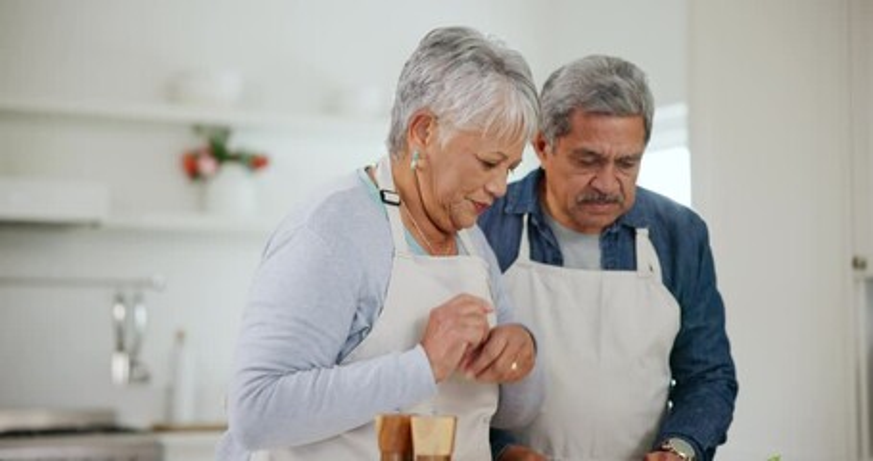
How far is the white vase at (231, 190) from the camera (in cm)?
474.2
